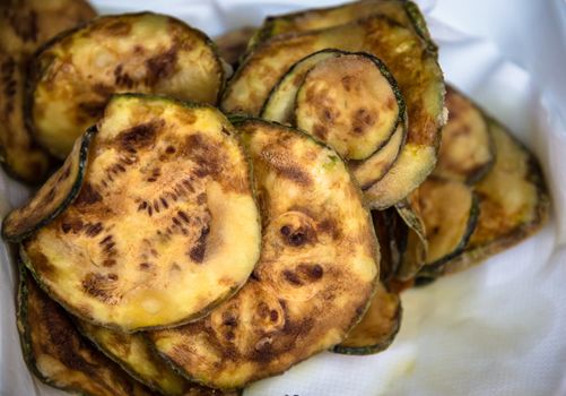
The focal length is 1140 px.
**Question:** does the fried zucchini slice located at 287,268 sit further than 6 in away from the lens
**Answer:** Yes.

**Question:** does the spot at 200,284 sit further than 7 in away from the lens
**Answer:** Yes.

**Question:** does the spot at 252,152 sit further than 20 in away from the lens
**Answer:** No.

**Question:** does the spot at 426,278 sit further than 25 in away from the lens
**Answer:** No.

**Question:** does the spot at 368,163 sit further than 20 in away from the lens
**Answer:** No.

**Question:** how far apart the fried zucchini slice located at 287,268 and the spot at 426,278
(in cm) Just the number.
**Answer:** 8

